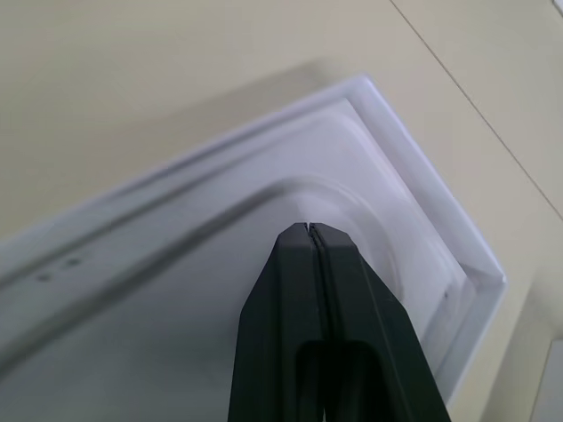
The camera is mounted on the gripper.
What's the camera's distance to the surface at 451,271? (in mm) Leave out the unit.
128
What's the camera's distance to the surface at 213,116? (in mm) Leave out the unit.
108
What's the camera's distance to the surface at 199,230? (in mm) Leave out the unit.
89
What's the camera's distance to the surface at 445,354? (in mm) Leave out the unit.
117
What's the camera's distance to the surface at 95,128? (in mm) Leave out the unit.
92
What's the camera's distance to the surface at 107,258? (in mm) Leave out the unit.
78
